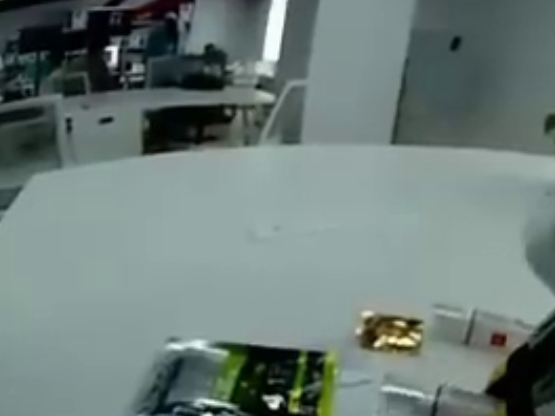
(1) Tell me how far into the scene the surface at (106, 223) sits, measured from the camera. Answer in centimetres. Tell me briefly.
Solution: From the lens, the surface at (106, 223) is about 69.3 centimetres away.
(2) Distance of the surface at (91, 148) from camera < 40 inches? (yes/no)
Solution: no
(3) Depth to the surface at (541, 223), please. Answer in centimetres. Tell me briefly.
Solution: From where the picture was taken, the surface at (541, 223) is about 20.1 centimetres away.
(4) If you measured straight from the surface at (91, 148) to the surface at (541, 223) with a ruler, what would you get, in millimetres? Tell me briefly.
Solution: The distance of the surface at (91, 148) from the surface at (541, 223) is about 2359 millimetres.
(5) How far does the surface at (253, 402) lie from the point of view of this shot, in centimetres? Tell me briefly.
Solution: In this image, the depth of the surface at (253, 402) is roughly 32.2 centimetres.
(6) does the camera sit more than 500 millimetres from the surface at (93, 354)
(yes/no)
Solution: no
